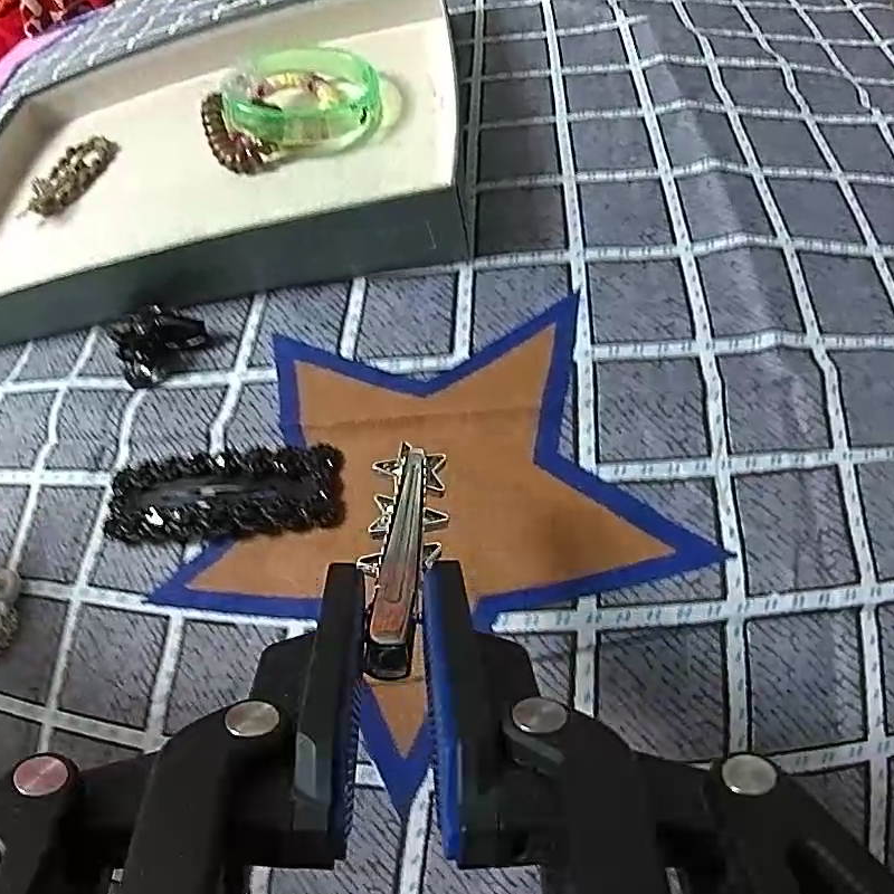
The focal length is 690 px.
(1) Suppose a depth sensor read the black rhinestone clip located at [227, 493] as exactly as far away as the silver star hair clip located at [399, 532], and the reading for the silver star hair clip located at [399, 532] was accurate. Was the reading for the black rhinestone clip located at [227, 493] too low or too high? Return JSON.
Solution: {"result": "too low"}
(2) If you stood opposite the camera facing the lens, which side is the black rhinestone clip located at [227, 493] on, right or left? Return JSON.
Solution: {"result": "right"}
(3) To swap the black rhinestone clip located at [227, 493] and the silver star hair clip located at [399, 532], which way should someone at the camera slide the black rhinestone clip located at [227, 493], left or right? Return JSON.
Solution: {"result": "right"}
